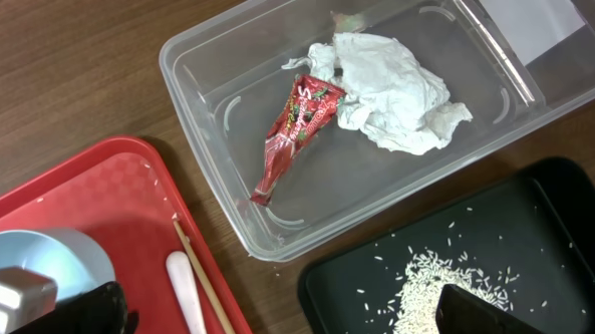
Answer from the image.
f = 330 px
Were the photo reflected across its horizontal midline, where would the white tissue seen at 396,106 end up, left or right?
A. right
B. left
A

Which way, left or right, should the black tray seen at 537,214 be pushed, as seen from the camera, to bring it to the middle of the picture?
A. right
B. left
B

